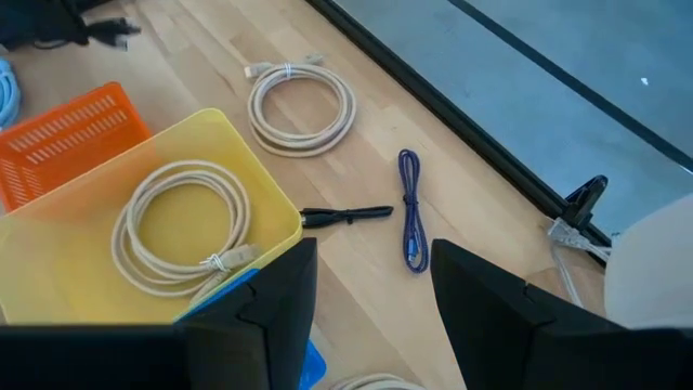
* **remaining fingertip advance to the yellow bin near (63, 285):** 8.6 inches
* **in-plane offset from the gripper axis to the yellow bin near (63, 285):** 12.3 inches to the left and 6.6 inches down
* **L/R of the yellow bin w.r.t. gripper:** left
